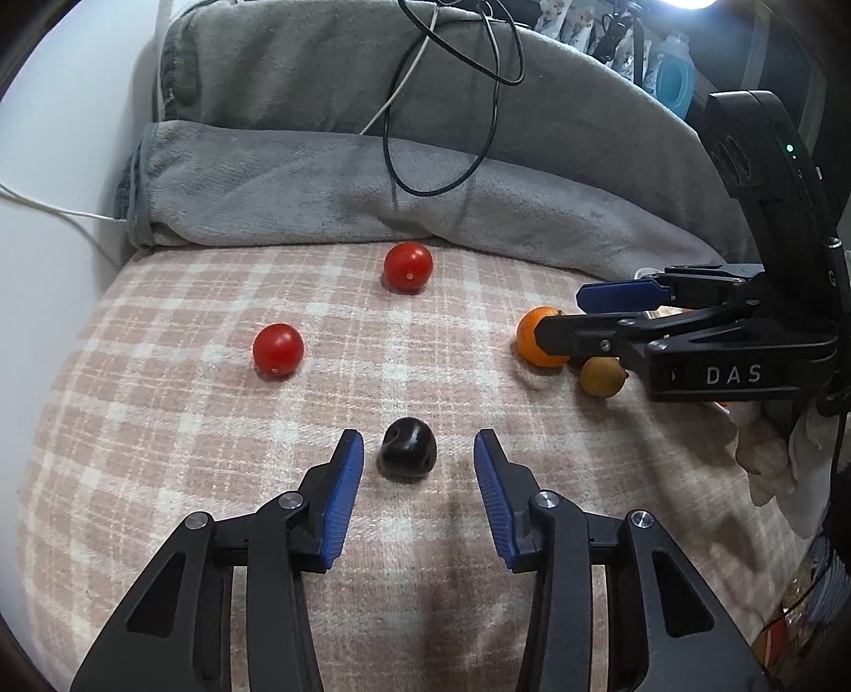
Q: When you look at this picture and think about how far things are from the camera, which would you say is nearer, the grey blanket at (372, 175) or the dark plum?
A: dark plum
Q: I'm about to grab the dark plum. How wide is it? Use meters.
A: 0.023
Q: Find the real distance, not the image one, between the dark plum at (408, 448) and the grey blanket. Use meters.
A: 0.190
